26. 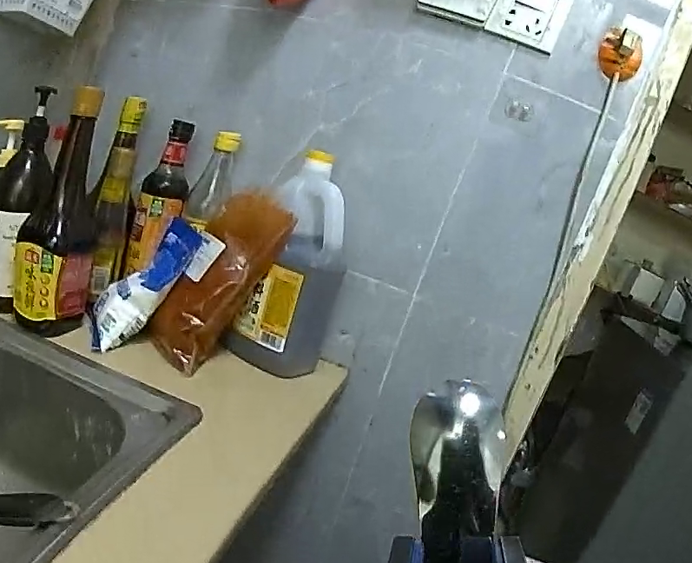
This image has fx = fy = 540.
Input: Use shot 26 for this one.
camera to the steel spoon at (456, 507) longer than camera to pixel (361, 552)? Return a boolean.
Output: False
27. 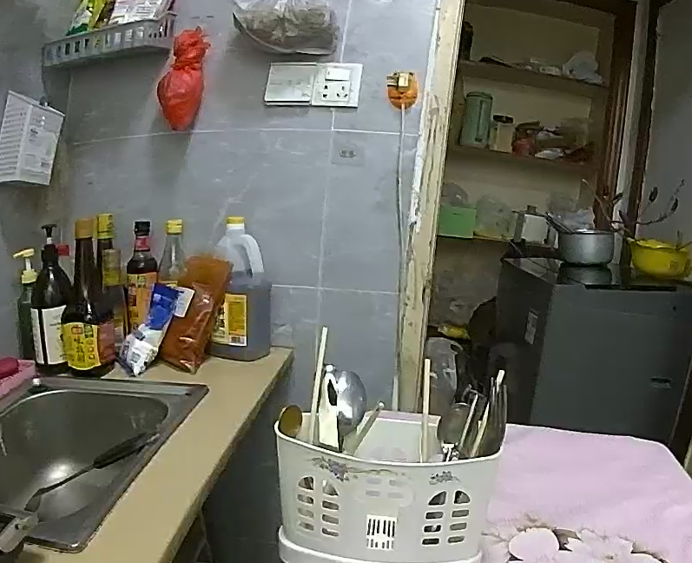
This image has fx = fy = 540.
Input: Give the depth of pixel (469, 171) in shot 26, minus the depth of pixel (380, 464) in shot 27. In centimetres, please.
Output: 23.2 cm.
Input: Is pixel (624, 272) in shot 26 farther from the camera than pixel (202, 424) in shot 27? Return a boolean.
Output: True
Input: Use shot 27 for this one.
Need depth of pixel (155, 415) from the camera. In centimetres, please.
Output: 77.2 cm.
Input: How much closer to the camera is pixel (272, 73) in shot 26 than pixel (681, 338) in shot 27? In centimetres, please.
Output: 66.2 cm.
